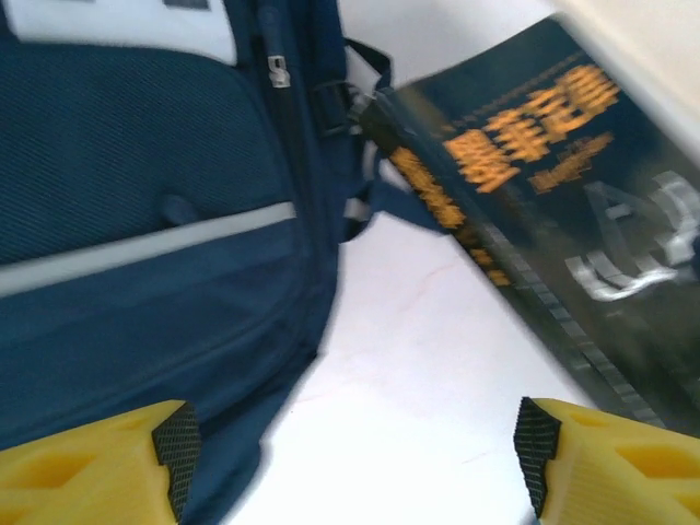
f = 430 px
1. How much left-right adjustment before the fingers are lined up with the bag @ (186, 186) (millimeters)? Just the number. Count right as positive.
-83
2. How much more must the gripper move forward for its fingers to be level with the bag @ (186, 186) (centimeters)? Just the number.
13.5
